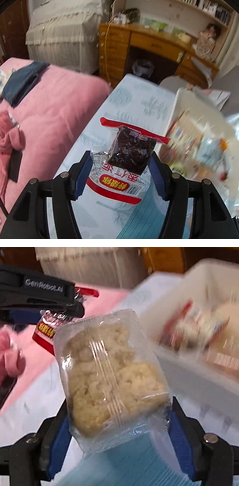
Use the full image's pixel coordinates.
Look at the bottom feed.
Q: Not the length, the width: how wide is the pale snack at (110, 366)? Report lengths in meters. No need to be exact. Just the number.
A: 0.06
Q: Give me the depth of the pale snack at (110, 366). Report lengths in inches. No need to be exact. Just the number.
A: 5
